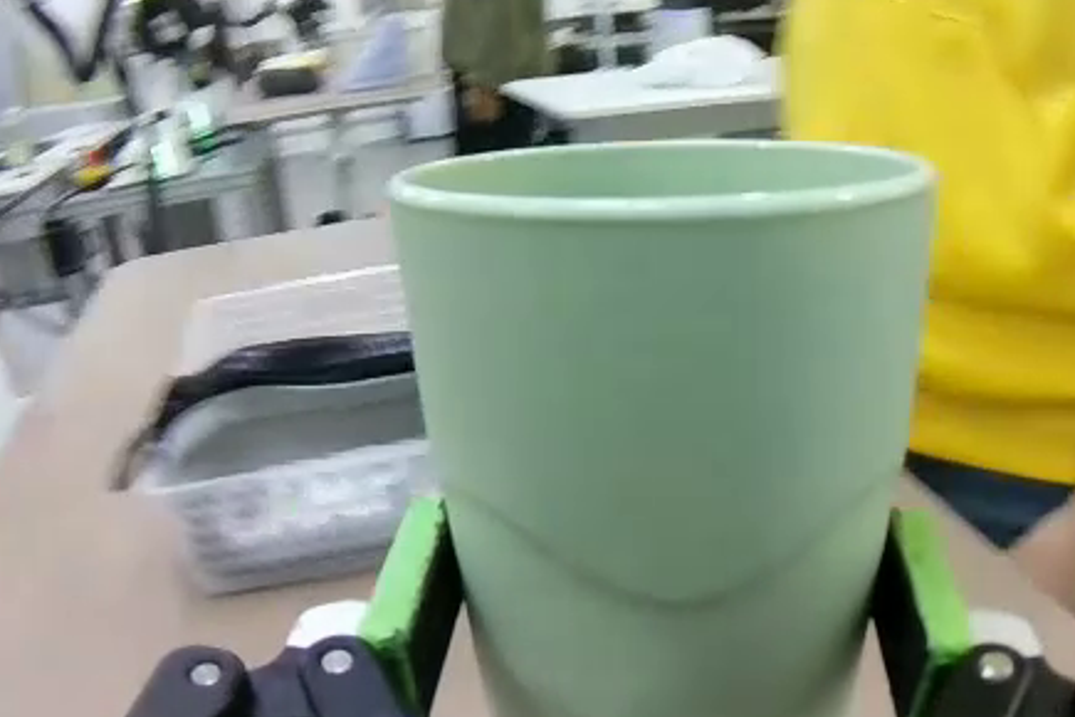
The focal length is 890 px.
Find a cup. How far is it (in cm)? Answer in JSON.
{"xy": [663, 438], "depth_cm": 9.6}
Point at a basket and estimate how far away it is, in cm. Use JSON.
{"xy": [295, 500], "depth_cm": 41.3}
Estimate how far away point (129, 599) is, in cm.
41.3
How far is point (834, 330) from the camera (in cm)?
9.5
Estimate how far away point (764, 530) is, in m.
0.101
